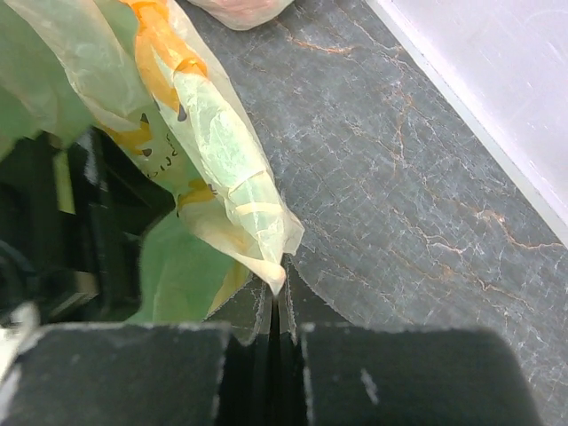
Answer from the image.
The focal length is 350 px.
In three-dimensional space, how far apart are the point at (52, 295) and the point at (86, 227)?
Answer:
3.3 centimetres
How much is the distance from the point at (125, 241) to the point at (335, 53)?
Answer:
37.9 centimetres
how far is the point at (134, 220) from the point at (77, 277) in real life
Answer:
6.7 centimetres
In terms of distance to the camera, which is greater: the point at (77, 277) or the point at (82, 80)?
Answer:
the point at (82, 80)
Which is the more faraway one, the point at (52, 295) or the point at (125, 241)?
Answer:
the point at (125, 241)
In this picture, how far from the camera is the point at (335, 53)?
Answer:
43.5 centimetres
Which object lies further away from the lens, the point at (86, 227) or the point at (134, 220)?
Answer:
the point at (134, 220)
